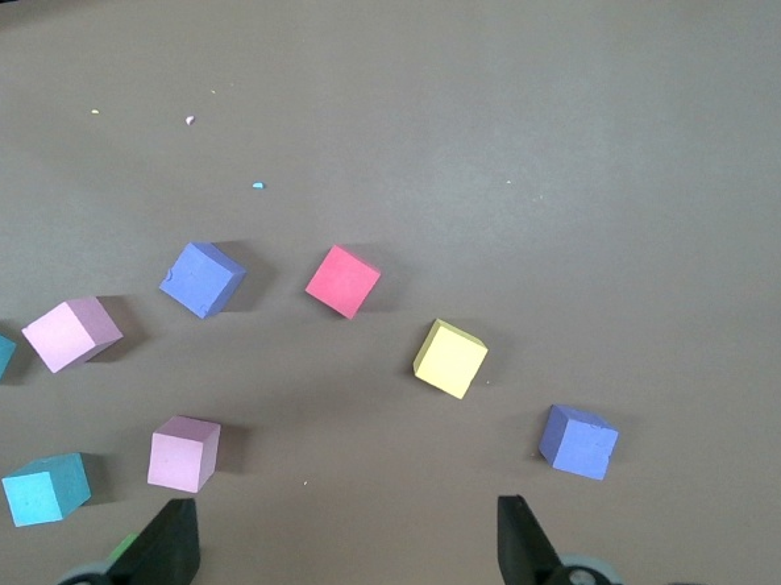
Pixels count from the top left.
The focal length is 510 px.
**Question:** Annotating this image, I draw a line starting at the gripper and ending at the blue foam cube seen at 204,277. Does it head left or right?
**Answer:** left

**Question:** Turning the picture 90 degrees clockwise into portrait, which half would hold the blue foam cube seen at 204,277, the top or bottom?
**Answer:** top

